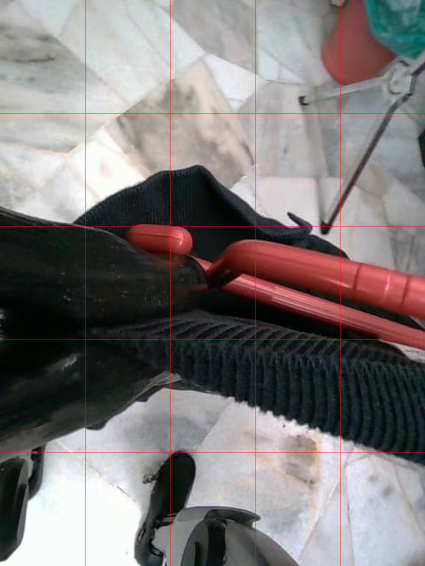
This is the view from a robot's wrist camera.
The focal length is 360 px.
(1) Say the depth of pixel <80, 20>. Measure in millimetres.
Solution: 804
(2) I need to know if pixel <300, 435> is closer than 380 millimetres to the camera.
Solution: nope
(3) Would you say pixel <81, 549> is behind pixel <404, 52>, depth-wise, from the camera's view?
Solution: nope
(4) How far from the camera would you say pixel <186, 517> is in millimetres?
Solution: 406
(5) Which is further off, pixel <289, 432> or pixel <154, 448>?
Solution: pixel <289, 432>
